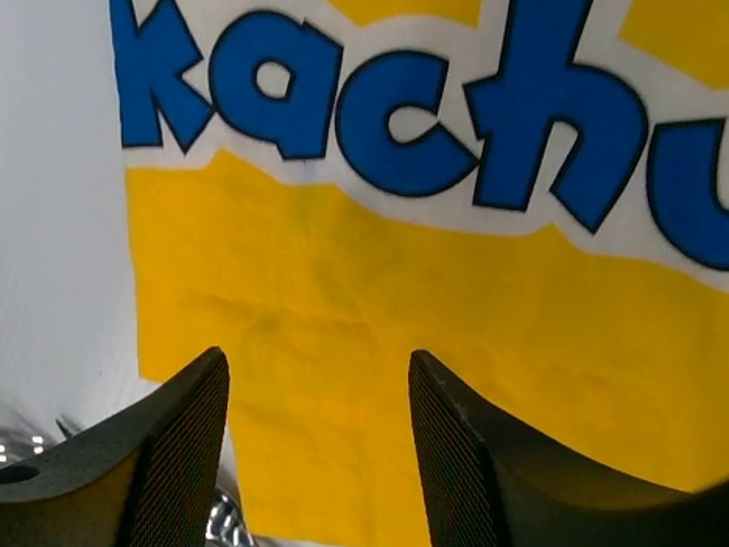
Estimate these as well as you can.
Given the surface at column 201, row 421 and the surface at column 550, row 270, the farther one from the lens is the surface at column 550, row 270.
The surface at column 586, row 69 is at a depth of 17.2 cm.
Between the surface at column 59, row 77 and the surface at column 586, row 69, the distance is 19.0 cm.
